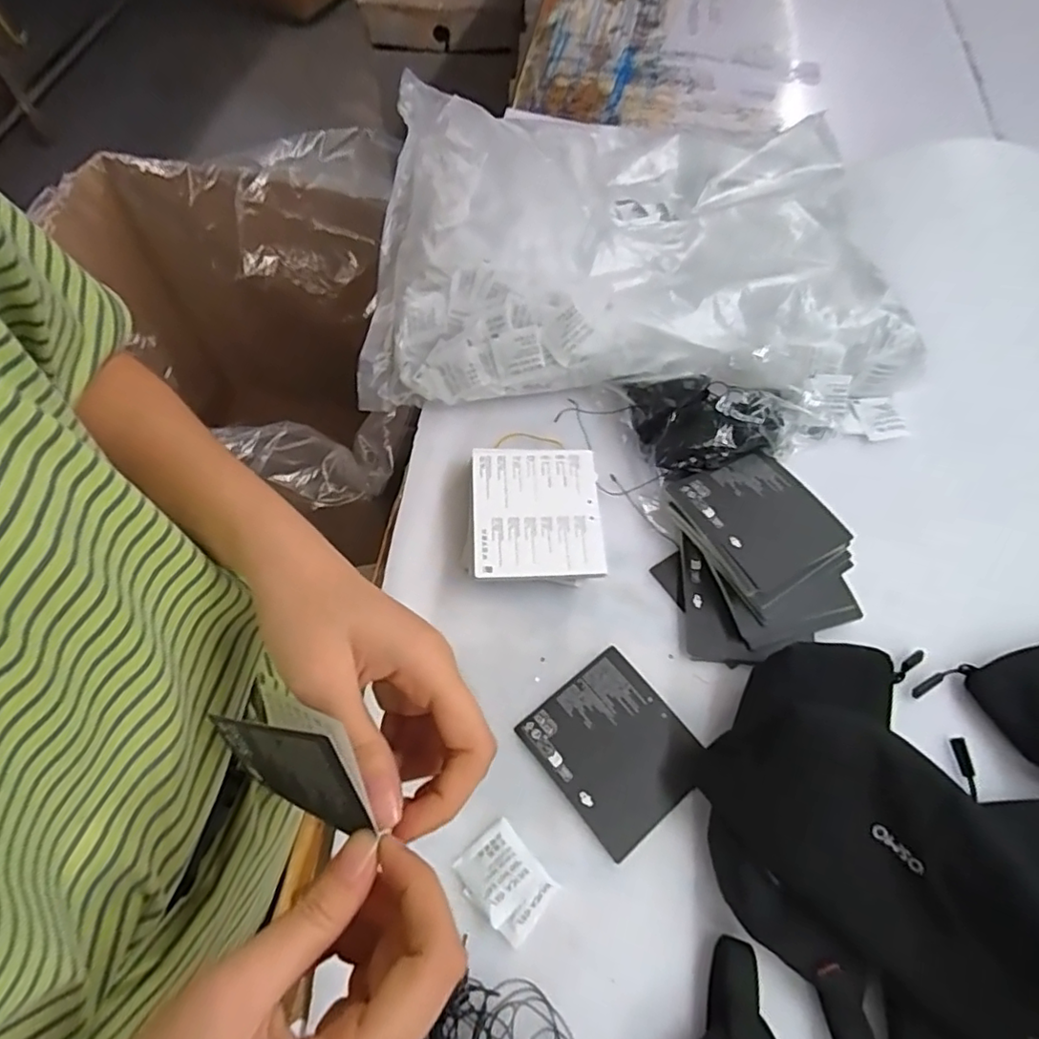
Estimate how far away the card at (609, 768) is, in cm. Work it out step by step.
Opposite edges: (557, 690), (665, 817)
Real size ≈ 10.7 cm
Size in pixels = √((665 - 557)² + (817 - 690)²) = 167 px
Focal length ≈ 610 px
Depth = focal length × real size / size in pixels = 610 × 10.7 / 167 = 39.1 cm
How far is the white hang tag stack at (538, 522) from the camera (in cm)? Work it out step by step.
Opposite edges: (471, 517), (601, 517)
Real size ≈ 9.5 cm
Size in pixels = 601 - 471 = 130 px
Depth = focal length × real size / size in pixels = 610 × 9.5 / 130 = 44.6 cm
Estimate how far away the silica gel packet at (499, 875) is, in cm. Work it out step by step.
Opposite edges: (472, 843), (538, 922)
Real size ≈ 5.9 cm
Size in pixels = √((538 - 472)² + (922 - 843)²) = 103 px
Depth = focal length × real size / size in pixels = 610 × 5.9 / 103 = 34.9 cm
